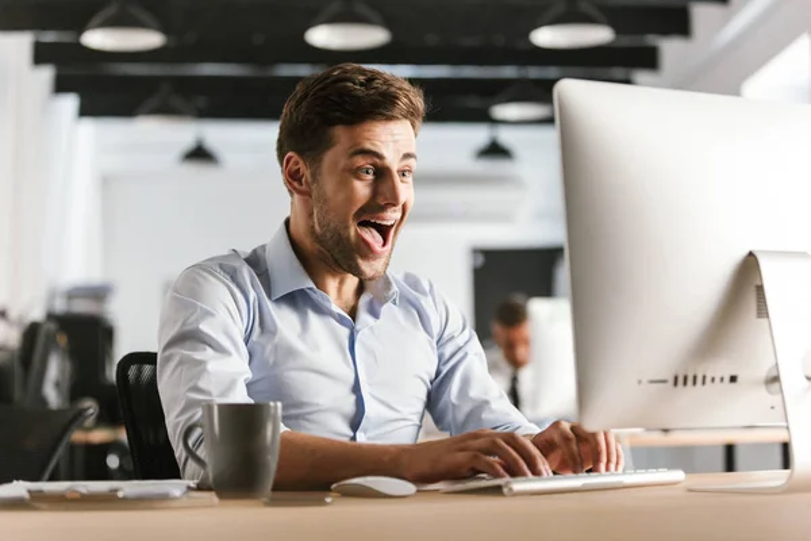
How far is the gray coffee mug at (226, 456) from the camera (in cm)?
136.6
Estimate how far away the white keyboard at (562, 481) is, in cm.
152.1
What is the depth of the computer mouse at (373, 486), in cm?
141.9
